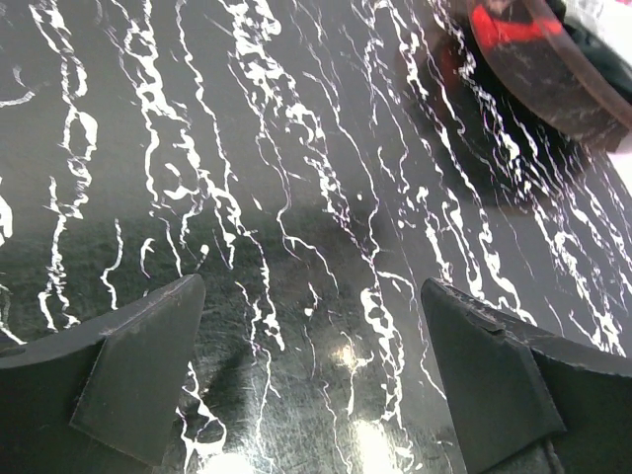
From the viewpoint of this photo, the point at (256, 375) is 26.0 cm away.
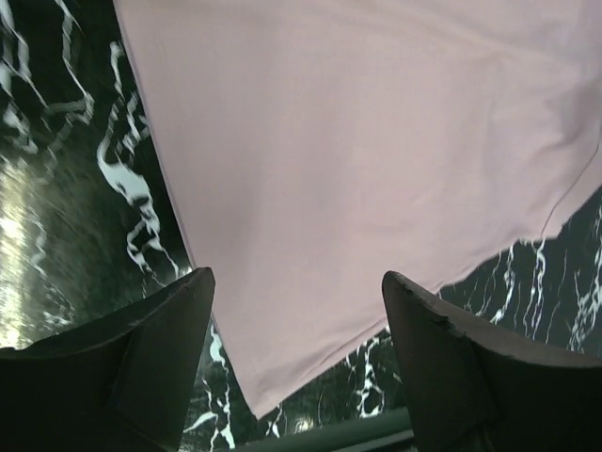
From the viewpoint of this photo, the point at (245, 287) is 23.7 cm away.
